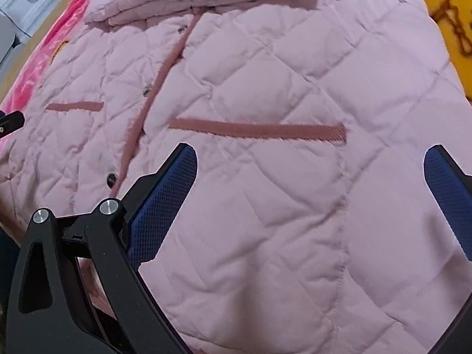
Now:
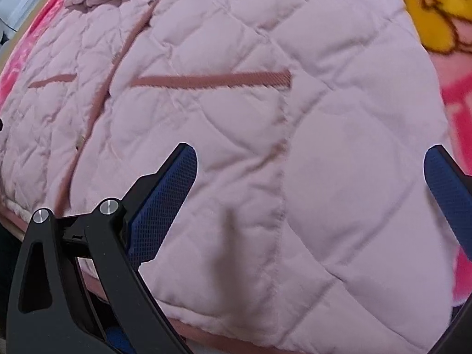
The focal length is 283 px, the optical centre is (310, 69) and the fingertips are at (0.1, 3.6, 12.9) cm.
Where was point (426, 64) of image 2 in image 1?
out of view
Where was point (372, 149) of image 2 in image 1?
[427, 206]
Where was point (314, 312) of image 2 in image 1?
[372, 348]
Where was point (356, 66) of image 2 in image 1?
[410, 124]
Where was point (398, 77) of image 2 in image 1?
[449, 135]
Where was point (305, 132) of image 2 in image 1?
[364, 188]
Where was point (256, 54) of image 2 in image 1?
[307, 104]
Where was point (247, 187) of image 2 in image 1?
[310, 242]
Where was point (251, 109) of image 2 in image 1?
[309, 165]
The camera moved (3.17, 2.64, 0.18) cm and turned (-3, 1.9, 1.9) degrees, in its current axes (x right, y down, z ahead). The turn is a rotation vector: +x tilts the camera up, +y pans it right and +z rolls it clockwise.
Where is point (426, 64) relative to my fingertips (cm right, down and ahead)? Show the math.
Match in image 1: out of view, so can't triangulate
Depth ~ 17.0 cm
Right of the camera ~ 7.4 cm
Down from the camera ~ -0.3 cm
From the fingertips = (right, down, depth) - fingertips = (7.4, -0.3, 17.0) - (0.1, 3.6, 12.9) = (7.3, -3.9, 4.1) cm
Would the fingertips close on that exact spot? no
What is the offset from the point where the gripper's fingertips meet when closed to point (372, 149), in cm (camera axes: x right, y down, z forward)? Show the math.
Match in image 1: (427, 206)
Lens distortion: too large to triangulate
Depth ~ 13.8 cm
Right of the camera ~ 3.1 cm
Down from the camera ~ 4.1 cm
From the fingertips = (right, down, depth) - fingertips = (3.1, 4.1, 13.8) - (0.1, 3.6, 12.9) = (3.0, 0.5, 0.9) cm
Would the fingertips close on that exact spot? maybe
